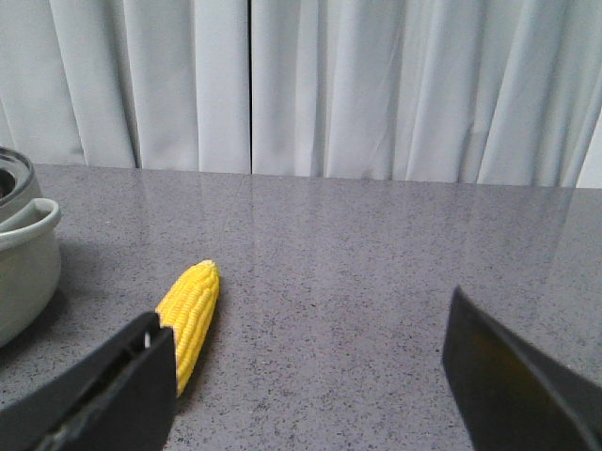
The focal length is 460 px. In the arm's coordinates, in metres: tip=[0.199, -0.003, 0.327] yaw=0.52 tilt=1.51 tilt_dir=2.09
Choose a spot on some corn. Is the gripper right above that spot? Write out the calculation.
Corn: at (186, 307)
Where the gripper would land: below the image
Gap right in the image ≈ -0.103 m
Gap up in the image ≈ 0.239 m
Image right, in the arm's axes = (cos(yaw), sin(yaw)) = (cos(0.52), sin(0.52)) = (0.868, 0.497)
Image up, in the arm's axes = (-sin(yaw), cos(yaw)) = (-0.497, 0.868)
Move = gap right × image right + gap up × image up = -0.103 × (0.868, 0.497) + 0.239 × (-0.497, 0.868) = (-0.208, 0.156) m
New position = tip + move = (0.199, -0.003) + (-0.208, 0.156) = (-0.009, 0.153) m
Length of the move = √((-0.208)² + 0.156²) = 0.260 m
Lined up (within 0.02 m)? 0.260 ≥ 0.02, so no
